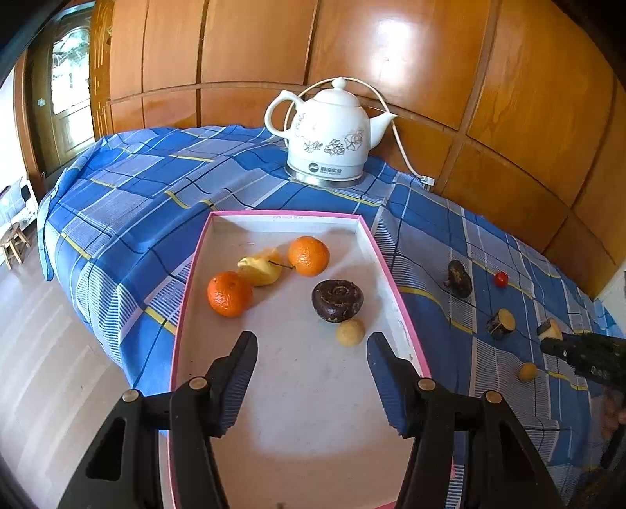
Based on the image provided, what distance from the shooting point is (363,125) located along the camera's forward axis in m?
0.345

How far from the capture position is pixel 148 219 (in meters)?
0.271

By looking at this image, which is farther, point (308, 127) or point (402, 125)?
point (402, 125)

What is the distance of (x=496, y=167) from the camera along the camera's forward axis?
0.395m

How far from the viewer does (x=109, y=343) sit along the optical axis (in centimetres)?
17.8

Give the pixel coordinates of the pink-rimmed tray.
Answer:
(395, 281)

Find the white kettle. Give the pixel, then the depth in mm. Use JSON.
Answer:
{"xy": [328, 133], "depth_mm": 338}

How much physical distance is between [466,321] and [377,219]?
7.33 inches

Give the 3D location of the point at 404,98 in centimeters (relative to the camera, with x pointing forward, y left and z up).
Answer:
(39.7, -20.7, 38.6)

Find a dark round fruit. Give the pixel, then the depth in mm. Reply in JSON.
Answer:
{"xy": [336, 299], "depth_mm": 204}

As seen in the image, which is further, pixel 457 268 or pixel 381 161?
pixel 381 161

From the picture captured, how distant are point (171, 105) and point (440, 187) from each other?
92.3cm

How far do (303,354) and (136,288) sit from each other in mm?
174

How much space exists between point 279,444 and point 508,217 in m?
0.665

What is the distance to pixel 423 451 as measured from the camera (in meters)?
0.045

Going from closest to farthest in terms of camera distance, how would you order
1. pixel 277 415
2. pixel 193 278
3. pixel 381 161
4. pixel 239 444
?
pixel 239 444 < pixel 277 415 < pixel 193 278 < pixel 381 161

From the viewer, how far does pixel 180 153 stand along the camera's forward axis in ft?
1.519

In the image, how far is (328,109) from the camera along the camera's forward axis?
0.324m

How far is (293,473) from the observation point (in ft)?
0.406

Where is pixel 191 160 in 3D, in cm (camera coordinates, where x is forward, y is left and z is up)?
(43.5, 26.1, 24.5)
